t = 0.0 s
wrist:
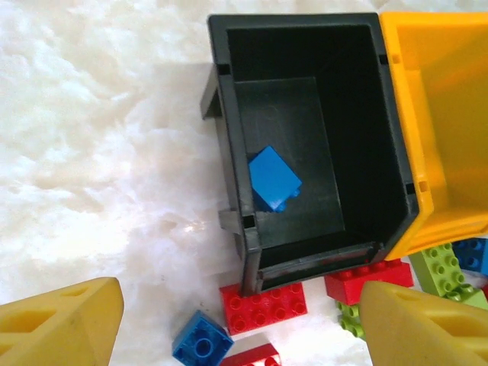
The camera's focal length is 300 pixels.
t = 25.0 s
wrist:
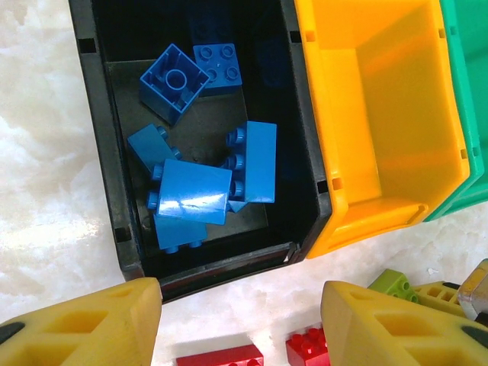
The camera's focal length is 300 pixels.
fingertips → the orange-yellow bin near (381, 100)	24 cm
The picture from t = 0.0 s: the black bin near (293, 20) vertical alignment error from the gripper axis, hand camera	8 cm up
